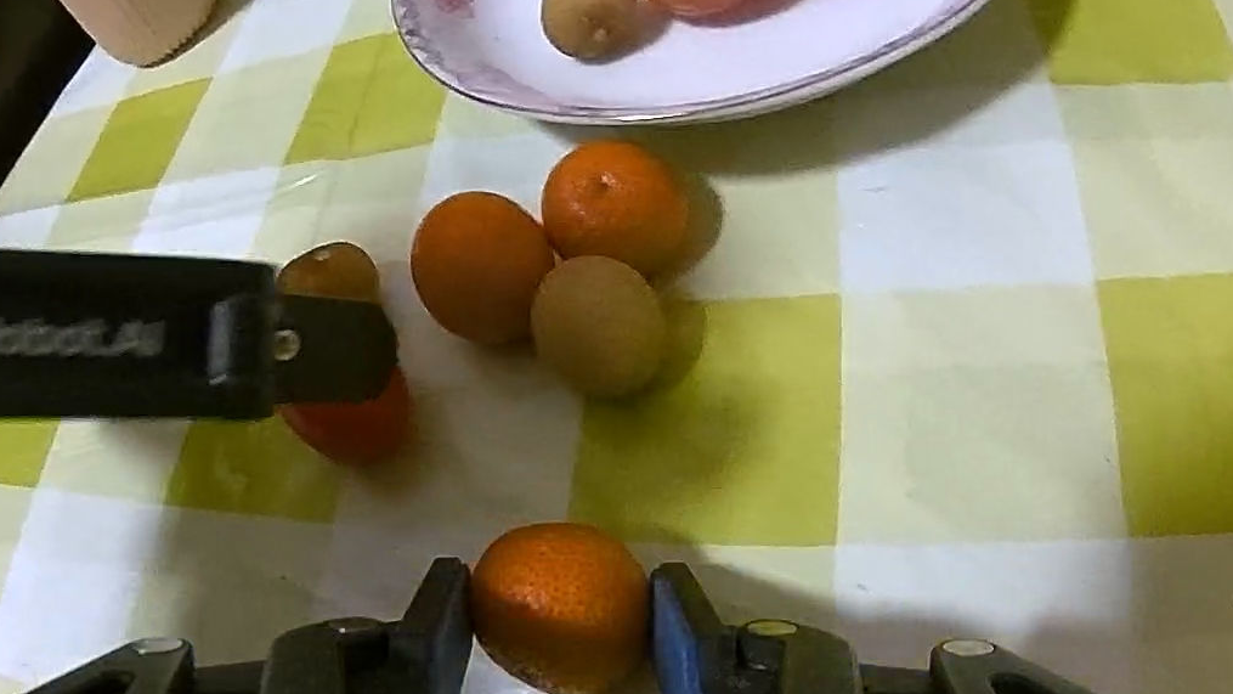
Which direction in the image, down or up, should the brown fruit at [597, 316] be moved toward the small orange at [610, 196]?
Up.
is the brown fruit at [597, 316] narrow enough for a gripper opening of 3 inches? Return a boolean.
True
